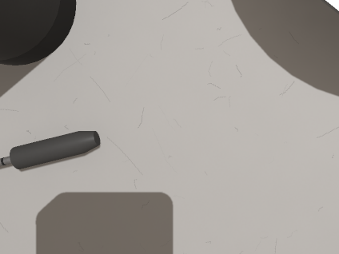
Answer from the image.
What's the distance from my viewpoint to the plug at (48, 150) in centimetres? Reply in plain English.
From where the picture was taken, the plug at (48, 150) is about 16.6 cm away.
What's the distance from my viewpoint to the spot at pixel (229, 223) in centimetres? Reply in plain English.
From where the picture was taken, the spot at pixel (229, 223) is about 16.3 cm away.
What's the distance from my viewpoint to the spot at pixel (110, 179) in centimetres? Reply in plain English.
From where the picture was taken, the spot at pixel (110, 179) is about 17.2 cm away.
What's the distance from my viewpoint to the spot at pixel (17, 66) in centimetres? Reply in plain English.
From where the picture was taken, the spot at pixel (17, 66) is about 17.8 cm away.
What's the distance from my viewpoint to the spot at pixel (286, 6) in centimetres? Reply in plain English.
From where the picture was taken, the spot at pixel (286, 6) is about 15.5 cm away.
